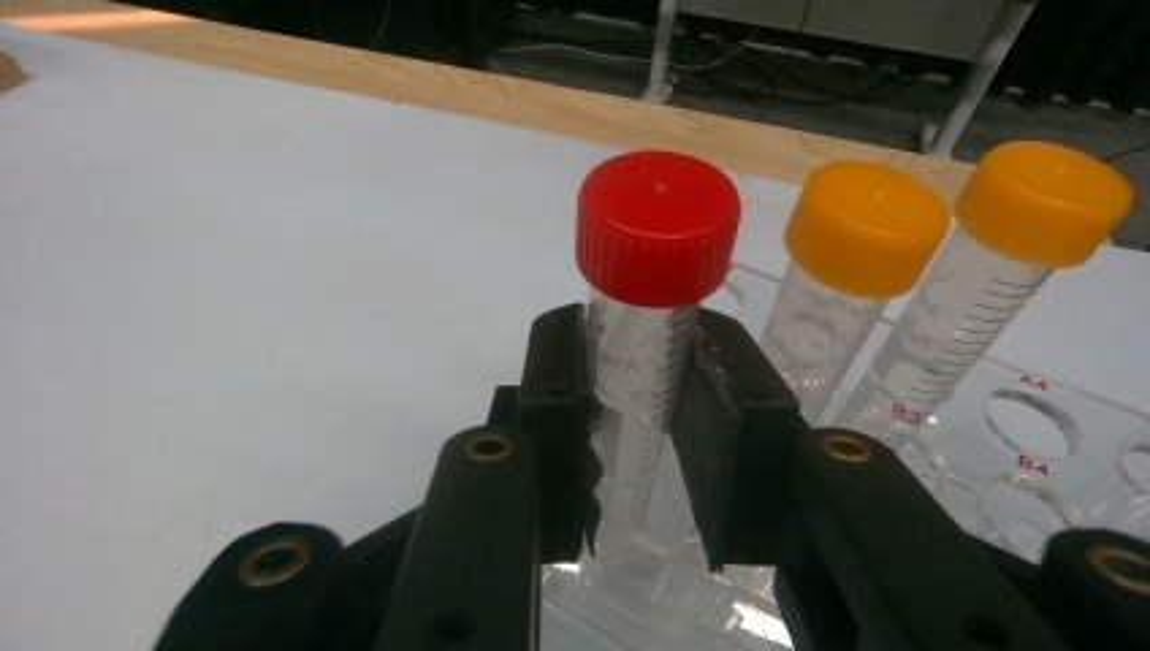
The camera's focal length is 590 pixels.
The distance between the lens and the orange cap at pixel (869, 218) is 3in.
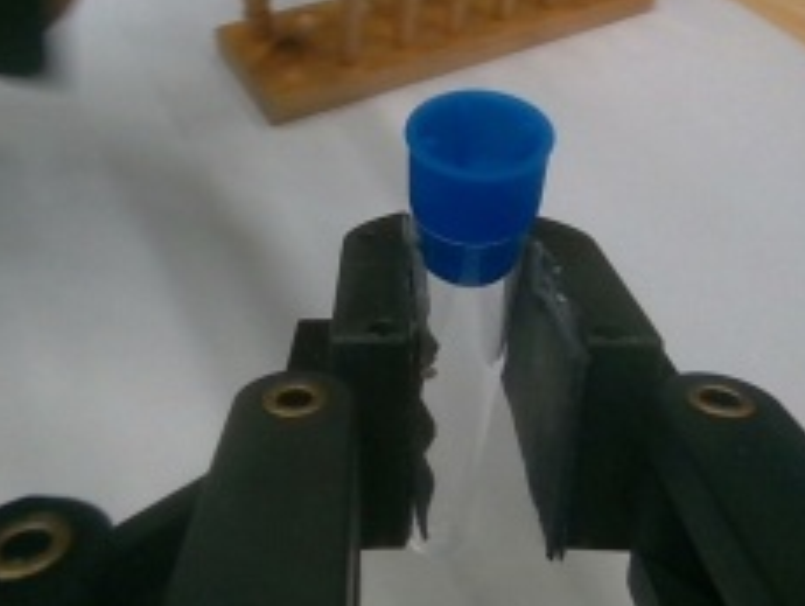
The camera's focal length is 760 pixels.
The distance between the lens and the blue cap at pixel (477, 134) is 3in.
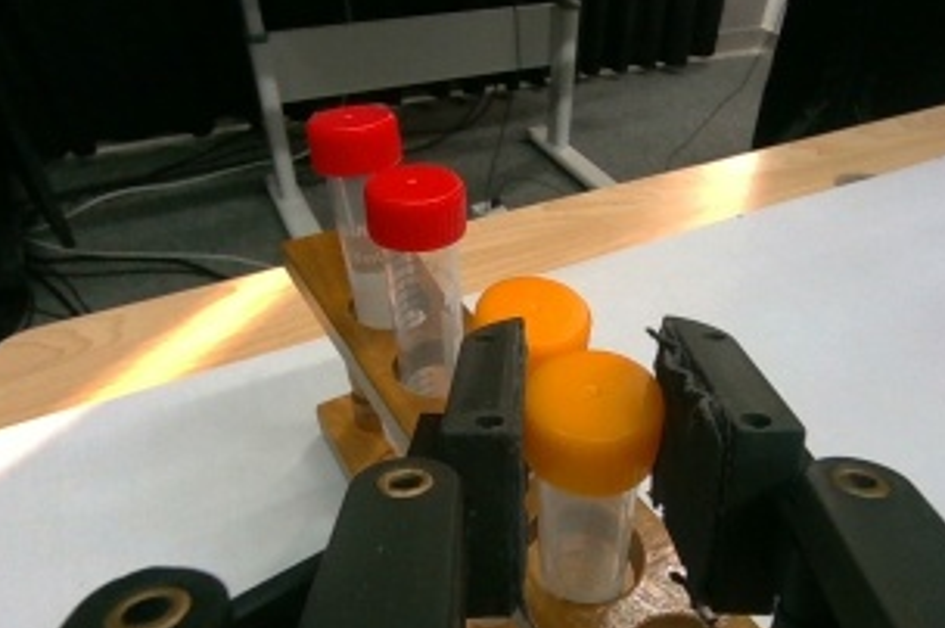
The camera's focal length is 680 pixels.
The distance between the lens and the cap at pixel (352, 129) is 6in.
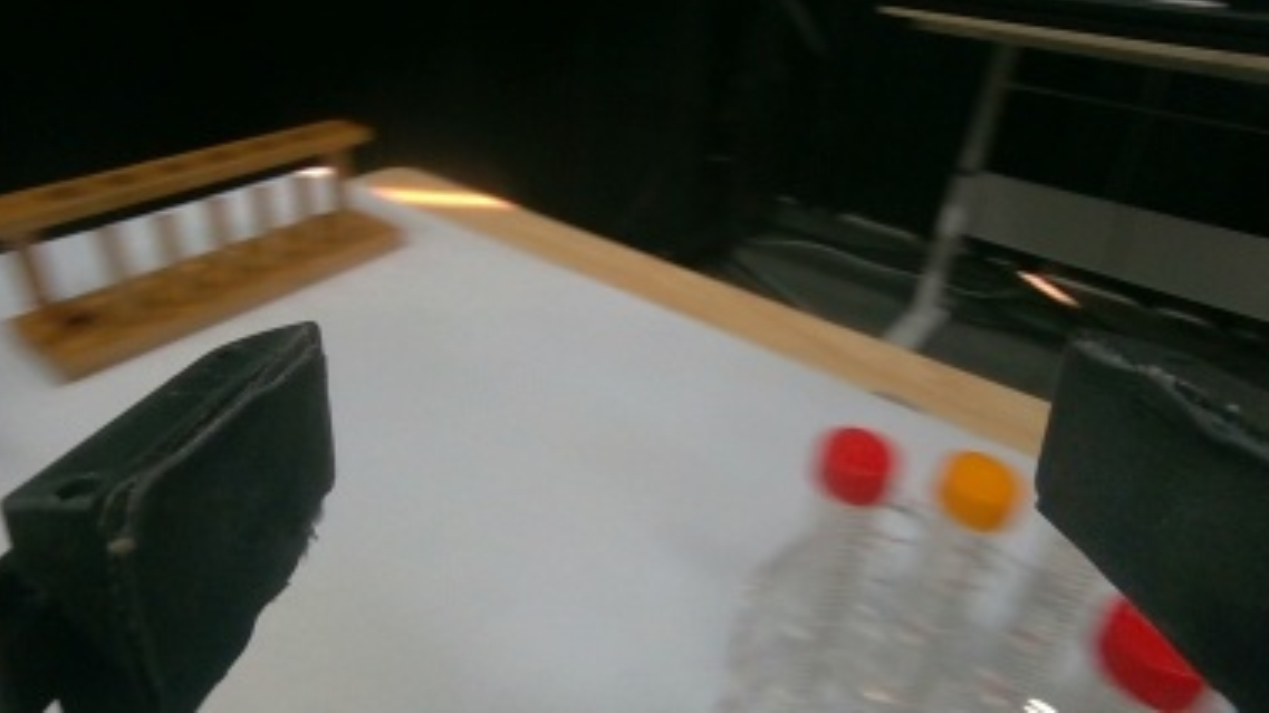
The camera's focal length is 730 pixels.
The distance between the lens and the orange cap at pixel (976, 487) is 7in.
